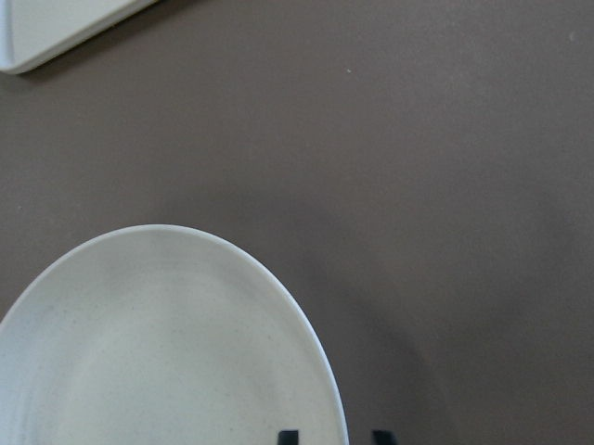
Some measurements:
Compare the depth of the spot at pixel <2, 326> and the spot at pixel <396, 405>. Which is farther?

spot at pixel <2, 326>

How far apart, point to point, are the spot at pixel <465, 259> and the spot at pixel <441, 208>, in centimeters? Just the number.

2.5

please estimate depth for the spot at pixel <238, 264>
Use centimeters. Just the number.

20.0

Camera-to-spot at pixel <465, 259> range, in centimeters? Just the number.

18.5

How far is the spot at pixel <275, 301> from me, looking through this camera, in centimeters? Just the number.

19.5

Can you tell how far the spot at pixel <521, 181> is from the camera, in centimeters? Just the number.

18.5

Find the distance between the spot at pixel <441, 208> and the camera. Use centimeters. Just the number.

19.3

